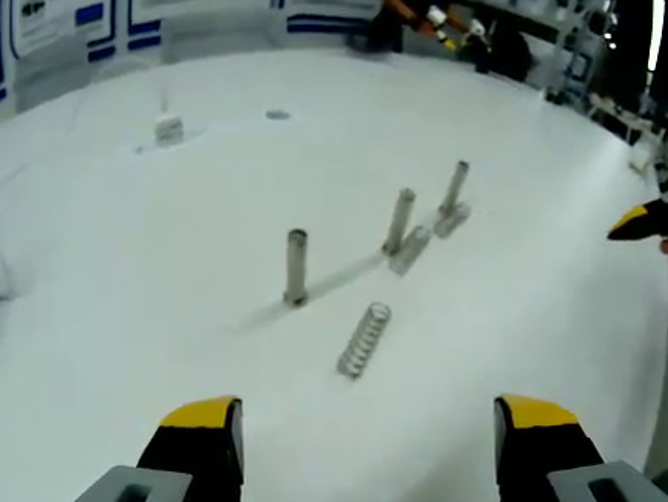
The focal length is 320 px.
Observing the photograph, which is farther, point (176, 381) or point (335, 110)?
point (335, 110)

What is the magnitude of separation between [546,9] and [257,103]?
2475 millimetres

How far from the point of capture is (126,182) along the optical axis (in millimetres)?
298

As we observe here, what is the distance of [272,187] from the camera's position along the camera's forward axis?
314 millimetres

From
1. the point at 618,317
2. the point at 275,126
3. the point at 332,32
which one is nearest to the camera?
the point at 618,317

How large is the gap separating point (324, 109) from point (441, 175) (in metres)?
0.236

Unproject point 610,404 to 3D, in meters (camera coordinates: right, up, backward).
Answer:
(0.212, -0.122, -0.162)

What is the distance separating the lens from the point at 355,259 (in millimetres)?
253

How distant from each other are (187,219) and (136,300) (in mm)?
92

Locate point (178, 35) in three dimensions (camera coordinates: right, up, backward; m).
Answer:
(-0.474, 0.622, -0.719)

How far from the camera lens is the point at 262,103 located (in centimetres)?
49.7

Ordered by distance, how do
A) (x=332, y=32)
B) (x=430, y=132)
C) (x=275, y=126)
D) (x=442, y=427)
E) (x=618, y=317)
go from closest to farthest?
(x=442, y=427) < (x=618, y=317) < (x=275, y=126) < (x=430, y=132) < (x=332, y=32)

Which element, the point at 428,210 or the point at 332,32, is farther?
the point at 332,32

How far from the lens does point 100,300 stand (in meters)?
0.193

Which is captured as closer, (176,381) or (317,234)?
(176,381)

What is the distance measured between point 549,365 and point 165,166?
0.419 metres

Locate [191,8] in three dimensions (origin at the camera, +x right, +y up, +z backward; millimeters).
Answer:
(-890, 1430, -1400)

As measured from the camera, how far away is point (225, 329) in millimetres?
195

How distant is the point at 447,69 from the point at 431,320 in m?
1.208

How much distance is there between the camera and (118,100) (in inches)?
19.78

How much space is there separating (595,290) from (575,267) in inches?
1.40

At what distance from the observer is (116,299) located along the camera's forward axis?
0.197m

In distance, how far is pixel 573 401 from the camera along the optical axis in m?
0.168
